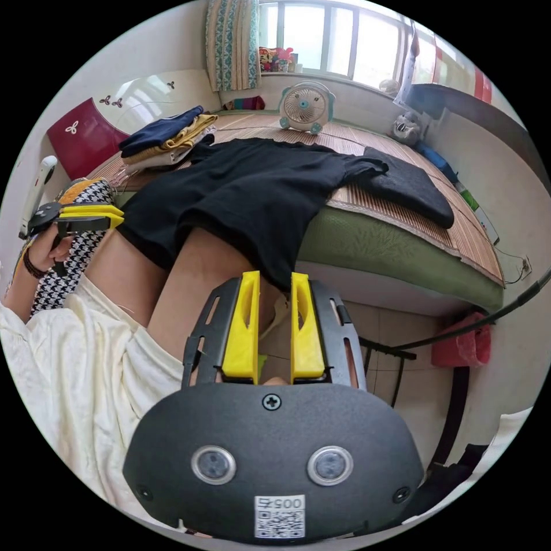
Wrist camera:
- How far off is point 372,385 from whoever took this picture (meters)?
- 0.622 meters
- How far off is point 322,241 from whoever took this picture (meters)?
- 0.424 meters
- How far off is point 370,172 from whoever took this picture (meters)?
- 0.382 meters
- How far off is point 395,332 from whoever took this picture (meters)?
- 0.751 meters
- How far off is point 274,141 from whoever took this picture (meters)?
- 0.559 meters
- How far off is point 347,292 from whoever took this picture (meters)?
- 0.750 meters
